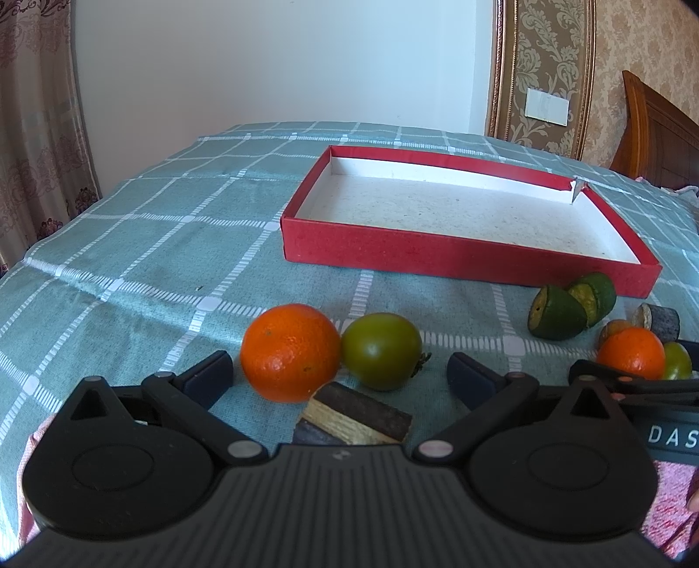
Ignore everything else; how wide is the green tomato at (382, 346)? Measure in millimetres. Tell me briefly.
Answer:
The physical width of the green tomato at (382, 346) comes out to 34 millimetres.
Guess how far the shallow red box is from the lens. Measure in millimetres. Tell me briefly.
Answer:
The z-distance from the camera to the shallow red box is 286 millimetres.
